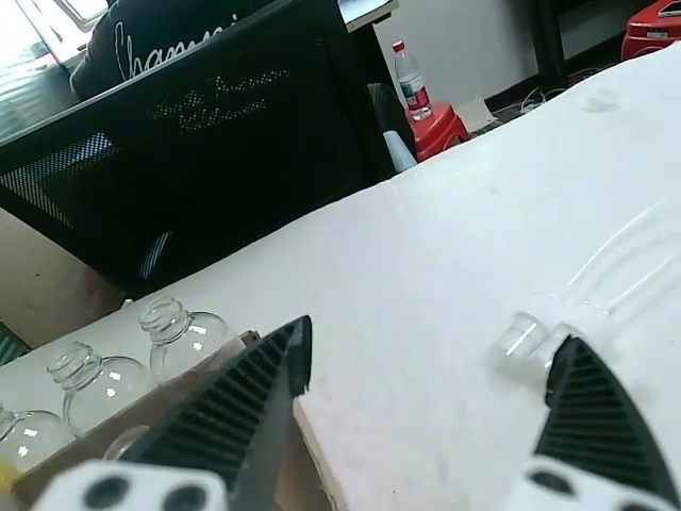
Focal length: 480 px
Given the spray tops near (524, 334) and the spot at pixel (461, 207), return the one farther from the camera.
=> spot at pixel (461, 207)
Given the spot at pixel (234, 378) and the red-capped bottle near (410, 81), return the one farther from the camera.
=> red-capped bottle near (410, 81)
Given the spot at pixel (592, 331) and the dark chair near (213, 138), return the one farther from the camera.
=> dark chair near (213, 138)
